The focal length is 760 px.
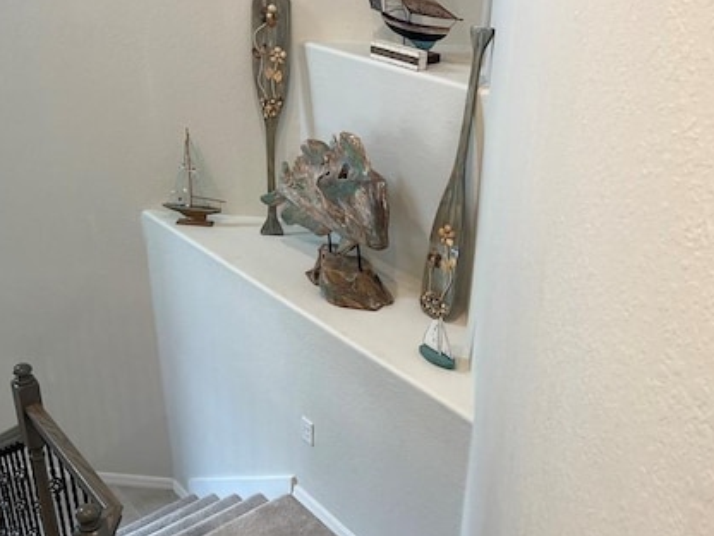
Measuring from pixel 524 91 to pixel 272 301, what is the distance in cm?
193

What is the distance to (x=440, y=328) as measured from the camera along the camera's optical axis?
111 inches

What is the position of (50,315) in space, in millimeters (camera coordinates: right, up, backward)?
(-1911, -294, -4628)

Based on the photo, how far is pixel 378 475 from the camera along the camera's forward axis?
9.79 ft

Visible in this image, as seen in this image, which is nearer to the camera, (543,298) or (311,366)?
(543,298)

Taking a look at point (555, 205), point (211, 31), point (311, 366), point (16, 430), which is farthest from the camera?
point (211, 31)

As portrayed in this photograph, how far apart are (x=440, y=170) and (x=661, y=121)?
244 cm

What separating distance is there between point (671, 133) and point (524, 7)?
1201mm

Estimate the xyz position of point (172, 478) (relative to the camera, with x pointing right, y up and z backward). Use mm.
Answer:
(-1266, -1443, -5080)

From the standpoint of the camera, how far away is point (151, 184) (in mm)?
4250

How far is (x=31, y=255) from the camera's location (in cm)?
445

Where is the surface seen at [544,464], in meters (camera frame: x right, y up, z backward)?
(0.29, -0.30, -1.17)

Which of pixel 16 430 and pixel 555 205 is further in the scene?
pixel 16 430

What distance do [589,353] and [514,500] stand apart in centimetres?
61

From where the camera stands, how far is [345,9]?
3.76 metres

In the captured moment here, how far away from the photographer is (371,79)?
135 inches

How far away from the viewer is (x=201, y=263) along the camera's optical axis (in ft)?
12.8

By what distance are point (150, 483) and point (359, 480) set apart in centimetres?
256

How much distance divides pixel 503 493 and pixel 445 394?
1.01 metres

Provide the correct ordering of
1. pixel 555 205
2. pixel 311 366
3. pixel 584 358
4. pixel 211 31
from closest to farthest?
pixel 584 358 < pixel 555 205 < pixel 311 366 < pixel 211 31

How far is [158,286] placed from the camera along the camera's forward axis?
14.5 feet

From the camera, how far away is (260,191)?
4.22 m

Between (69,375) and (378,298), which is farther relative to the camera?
(69,375)
